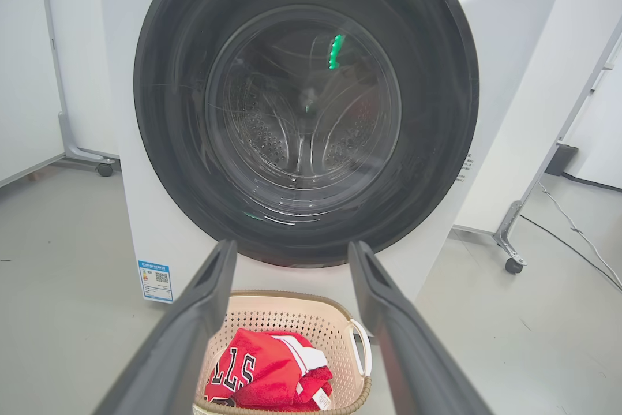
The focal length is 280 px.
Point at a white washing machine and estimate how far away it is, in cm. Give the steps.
Position in the image: (311, 109)
Edges: (120, 158), (483, 158)
Size in the image = 483 − 120 = 363 px
Real size ≈ 56.6 cm
Depth = focal length × real size / size in the image = 280 × 56.6 / 363 = 43.7 cm
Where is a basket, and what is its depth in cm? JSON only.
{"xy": [306, 314], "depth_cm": 52.6}
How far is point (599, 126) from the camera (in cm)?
195.4
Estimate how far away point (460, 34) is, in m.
0.317
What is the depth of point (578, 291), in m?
1.000
